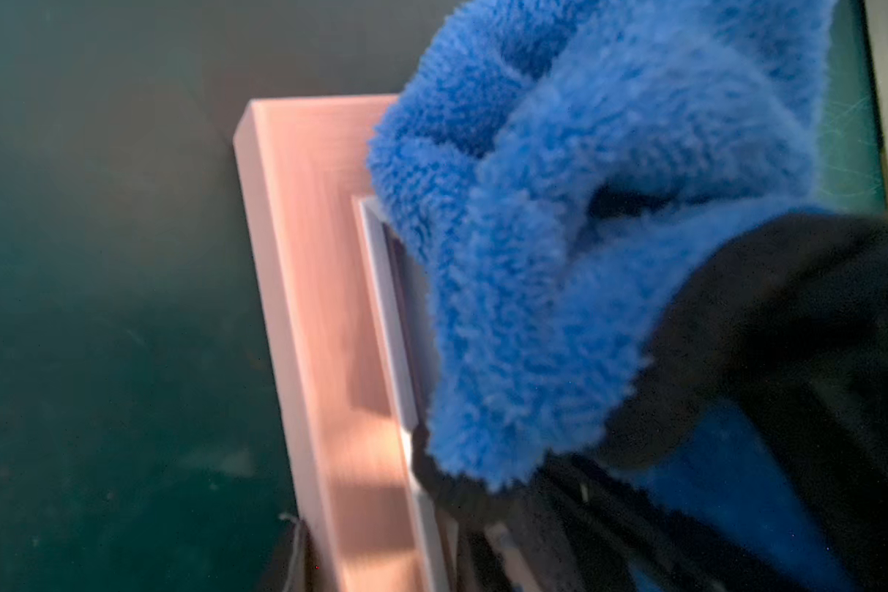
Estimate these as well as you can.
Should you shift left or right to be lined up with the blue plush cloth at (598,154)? right
